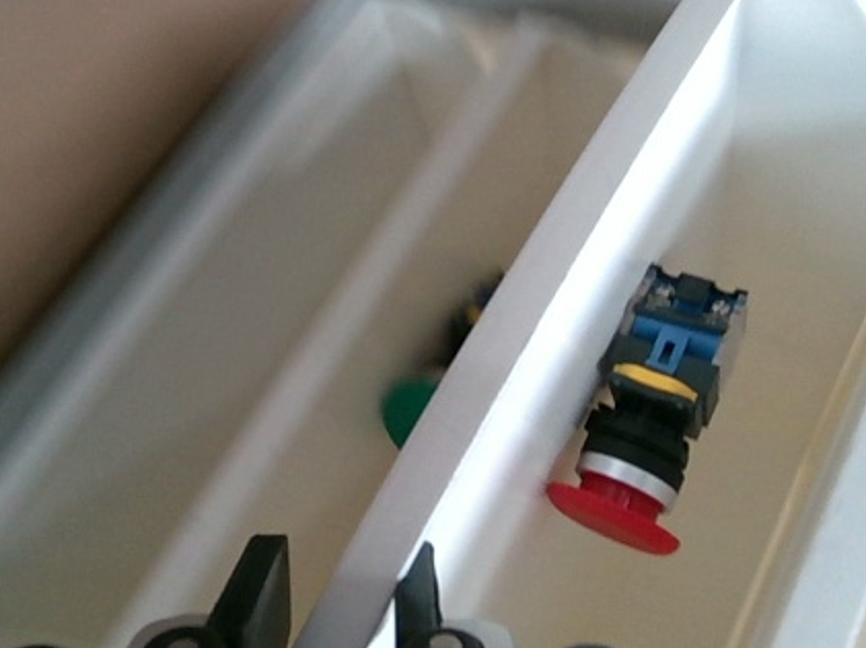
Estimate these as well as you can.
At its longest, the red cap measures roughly 3.1 cm.
